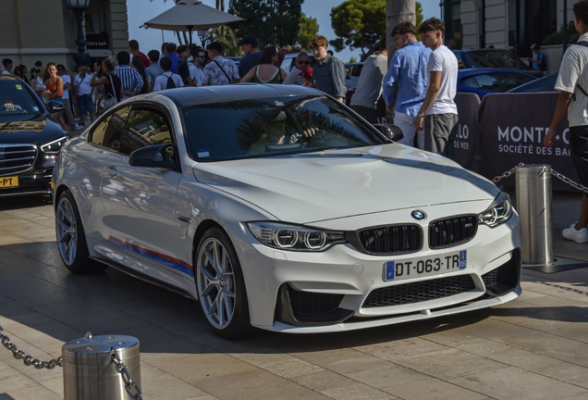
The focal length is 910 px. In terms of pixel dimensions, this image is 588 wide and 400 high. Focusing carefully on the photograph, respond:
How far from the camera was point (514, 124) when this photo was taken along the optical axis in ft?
37.4

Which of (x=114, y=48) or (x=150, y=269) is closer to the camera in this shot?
(x=150, y=269)

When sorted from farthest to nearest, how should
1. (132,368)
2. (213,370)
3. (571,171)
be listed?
(571,171), (213,370), (132,368)

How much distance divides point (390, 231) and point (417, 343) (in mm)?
686

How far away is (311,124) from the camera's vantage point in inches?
265

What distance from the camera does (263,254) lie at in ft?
16.7

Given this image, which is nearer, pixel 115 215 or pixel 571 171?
pixel 115 215

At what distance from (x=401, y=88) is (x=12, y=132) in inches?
213

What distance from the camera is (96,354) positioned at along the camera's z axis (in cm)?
352

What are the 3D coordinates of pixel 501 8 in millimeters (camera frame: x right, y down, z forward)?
(8855, -8145, 38969)

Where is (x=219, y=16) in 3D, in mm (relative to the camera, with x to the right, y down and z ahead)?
(-1669, -4115, 20484)

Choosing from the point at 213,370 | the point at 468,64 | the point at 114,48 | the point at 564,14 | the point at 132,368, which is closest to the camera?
the point at 132,368

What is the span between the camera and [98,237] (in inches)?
288

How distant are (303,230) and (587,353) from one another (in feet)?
5.57

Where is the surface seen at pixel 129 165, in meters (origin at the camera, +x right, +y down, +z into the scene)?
(-1.20, -0.25, 6.68)

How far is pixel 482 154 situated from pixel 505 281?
248 inches

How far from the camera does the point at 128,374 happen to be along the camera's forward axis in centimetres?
349

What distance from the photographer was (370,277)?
16.8 feet

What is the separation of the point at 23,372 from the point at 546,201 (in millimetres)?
4351

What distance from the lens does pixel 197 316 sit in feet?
20.5

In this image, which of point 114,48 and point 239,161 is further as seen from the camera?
point 114,48

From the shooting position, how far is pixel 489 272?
566 centimetres

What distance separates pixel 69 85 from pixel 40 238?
16881 millimetres
